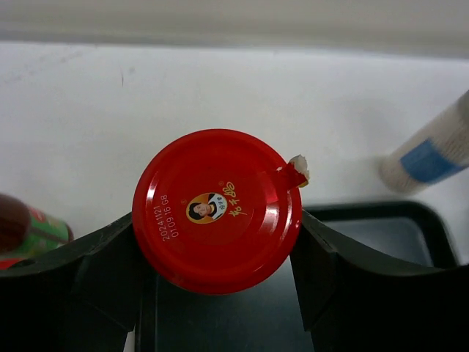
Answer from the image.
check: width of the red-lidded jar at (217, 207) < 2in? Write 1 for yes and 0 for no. 0
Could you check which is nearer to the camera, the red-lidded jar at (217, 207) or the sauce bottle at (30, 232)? Pretty sure it's the red-lidded jar.
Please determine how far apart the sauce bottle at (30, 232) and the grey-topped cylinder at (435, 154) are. The distance is about 15.0in.
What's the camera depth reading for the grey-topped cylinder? Around 11.0in.
